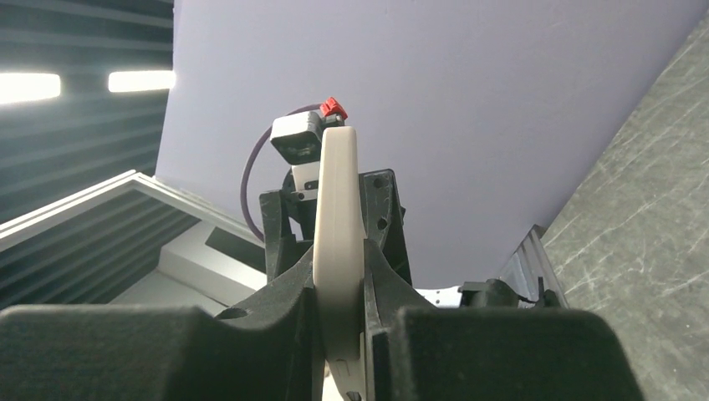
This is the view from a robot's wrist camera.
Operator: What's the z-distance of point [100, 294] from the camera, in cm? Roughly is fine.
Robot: 300 cm
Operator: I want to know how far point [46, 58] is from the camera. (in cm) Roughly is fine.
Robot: 180 cm
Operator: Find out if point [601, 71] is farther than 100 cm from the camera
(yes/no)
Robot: No
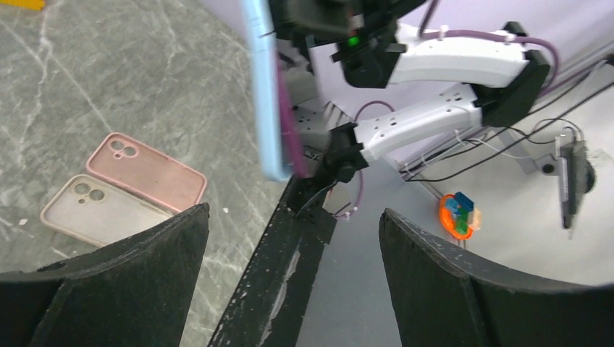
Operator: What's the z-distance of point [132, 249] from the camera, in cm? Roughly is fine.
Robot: 9 cm
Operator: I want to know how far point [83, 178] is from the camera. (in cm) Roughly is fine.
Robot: 40 cm
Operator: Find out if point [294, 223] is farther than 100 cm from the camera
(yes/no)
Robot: No
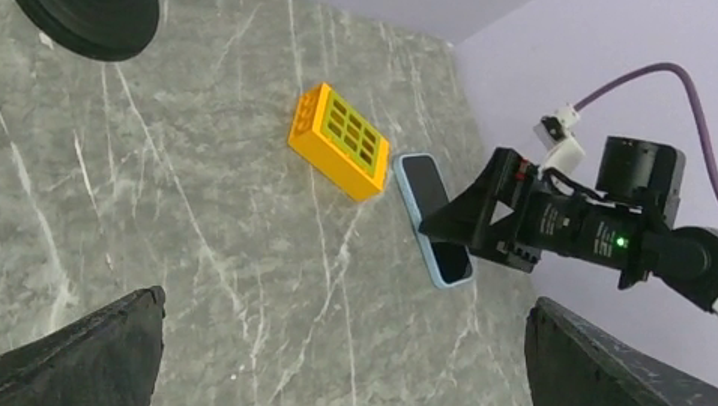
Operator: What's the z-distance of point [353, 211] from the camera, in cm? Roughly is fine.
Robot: 62 cm
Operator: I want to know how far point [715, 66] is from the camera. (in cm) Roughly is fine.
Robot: 76 cm
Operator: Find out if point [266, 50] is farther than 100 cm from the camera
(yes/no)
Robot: No
